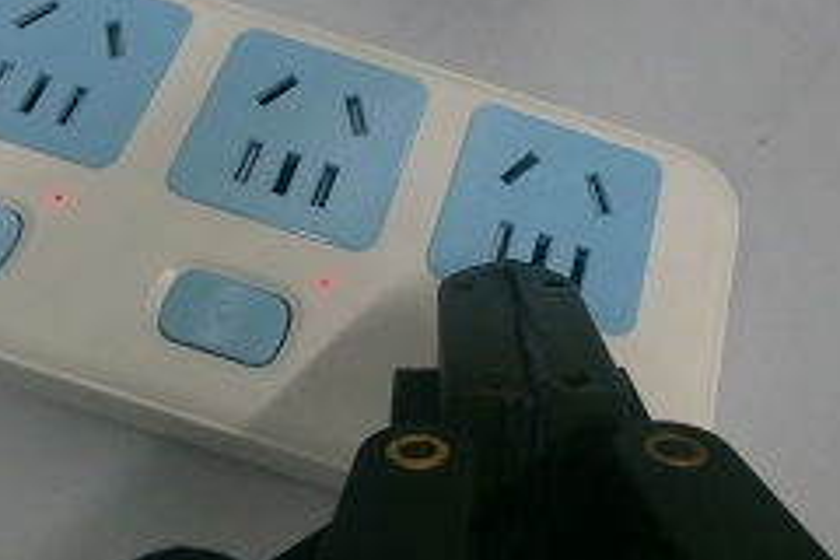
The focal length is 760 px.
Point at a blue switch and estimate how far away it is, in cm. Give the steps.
Pixel: (225, 320)
Opposite edges: (165, 297), (285, 337)
Span in pixels = √((285 − 165)² + (337 − 297)²) = 126 px
Real span ≈ 1.8 cm
Depth = focal length × real span ÷ span in pixels = 760 × 1.8 ÷ 126 = 10.9 cm
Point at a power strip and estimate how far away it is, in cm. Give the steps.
Pixel: (92, 183)
Opposite edges: (143, 422), (270, 19)
Span in pixels = √((270 − 143)² + (422 − 19)²) = 423 px
Real span ≈ 7.0 cm
Depth = focal length × real span ÷ span in pixels = 760 × 7.0 ÷ 423 = 12.6 cm
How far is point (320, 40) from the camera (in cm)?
13.1
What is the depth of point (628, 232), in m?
0.124
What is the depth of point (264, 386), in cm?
10.8
